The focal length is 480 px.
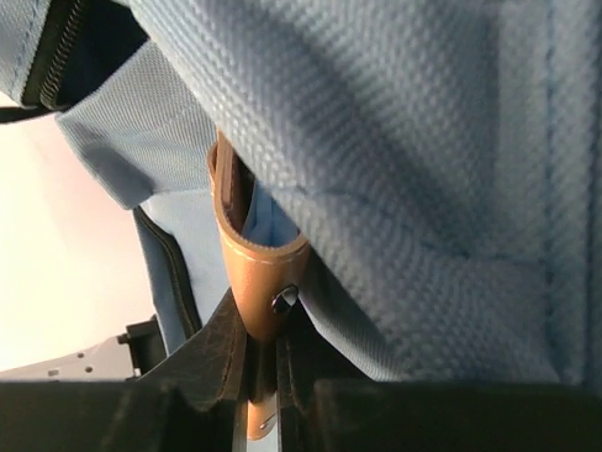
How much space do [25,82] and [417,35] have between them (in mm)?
122

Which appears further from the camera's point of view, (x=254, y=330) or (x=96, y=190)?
(x=96, y=190)

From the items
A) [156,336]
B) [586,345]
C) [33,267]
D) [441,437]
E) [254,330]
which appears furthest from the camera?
[33,267]

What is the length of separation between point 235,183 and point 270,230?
0.036 ft

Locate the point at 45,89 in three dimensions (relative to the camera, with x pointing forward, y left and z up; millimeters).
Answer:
(147, 80, 43)

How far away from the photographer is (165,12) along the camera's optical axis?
83mm

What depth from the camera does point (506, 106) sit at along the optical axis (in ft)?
0.262

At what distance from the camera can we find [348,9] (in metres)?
0.078

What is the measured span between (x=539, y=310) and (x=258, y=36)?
65mm

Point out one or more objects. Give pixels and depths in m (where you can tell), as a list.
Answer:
- blue fabric [433,129]: 0.079 m
- dark zipper [62,25]
- case [258,258]: 0.083 m

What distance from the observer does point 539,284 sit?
8.1cm

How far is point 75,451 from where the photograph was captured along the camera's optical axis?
2.9 centimetres

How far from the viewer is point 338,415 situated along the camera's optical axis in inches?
1.50

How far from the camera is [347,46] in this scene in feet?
0.260

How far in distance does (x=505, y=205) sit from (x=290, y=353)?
47 millimetres

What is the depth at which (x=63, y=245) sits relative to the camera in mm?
673

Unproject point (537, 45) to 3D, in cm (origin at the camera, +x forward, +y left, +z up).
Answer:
(7.5, -3.6, 2.7)

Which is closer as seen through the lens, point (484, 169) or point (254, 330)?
point (484, 169)
